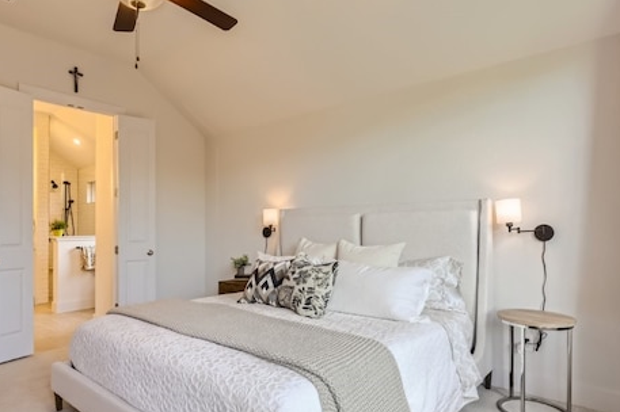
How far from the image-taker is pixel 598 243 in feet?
8.91

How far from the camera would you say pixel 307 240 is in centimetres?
386

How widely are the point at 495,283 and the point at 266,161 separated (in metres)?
2.71

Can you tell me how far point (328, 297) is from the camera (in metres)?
2.72

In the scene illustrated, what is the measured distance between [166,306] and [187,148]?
298cm

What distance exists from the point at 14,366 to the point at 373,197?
11.6 ft

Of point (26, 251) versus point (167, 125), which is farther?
point (167, 125)

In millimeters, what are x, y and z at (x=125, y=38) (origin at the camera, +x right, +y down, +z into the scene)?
(-1865, -1679, 4002)

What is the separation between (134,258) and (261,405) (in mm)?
3530

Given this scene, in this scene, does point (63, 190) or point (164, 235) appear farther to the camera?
point (63, 190)

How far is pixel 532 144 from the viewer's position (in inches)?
117

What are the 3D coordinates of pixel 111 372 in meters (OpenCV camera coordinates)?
(-1.07, 0.90, 2.08)

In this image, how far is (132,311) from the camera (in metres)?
2.56

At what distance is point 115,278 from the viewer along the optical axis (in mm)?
4284

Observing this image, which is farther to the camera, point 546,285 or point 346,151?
point 346,151

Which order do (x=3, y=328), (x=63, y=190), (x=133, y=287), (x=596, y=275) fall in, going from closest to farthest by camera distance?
(x=596, y=275) → (x=3, y=328) → (x=133, y=287) → (x=63, y=190)

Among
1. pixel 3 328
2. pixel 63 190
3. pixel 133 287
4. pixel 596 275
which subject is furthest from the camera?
pixel 63 190

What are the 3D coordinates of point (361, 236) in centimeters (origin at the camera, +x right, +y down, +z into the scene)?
(45, 28, 361)

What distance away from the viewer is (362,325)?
2.34 meters

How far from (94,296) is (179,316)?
4.20 m

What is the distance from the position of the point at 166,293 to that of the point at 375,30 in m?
3.74

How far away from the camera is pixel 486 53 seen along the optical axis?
3.10 metres

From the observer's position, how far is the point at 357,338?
6.49ft
